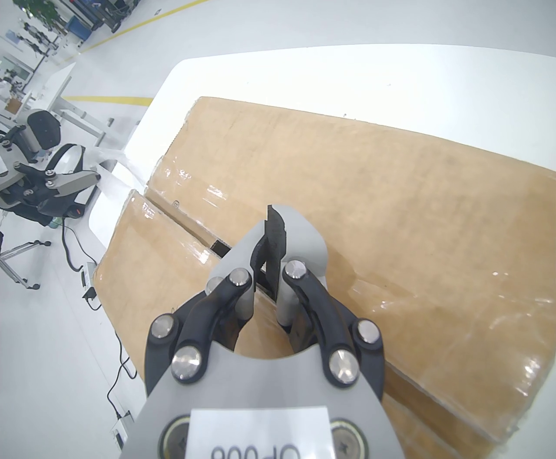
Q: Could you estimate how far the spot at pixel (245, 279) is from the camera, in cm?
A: 8.4
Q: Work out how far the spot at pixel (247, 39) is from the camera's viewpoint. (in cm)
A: 156.5
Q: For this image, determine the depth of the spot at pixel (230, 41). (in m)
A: 1.659
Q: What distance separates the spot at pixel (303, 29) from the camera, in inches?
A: 52.4
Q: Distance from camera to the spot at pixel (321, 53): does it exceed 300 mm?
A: Yes.
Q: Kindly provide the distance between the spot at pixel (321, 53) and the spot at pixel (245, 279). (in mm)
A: 473
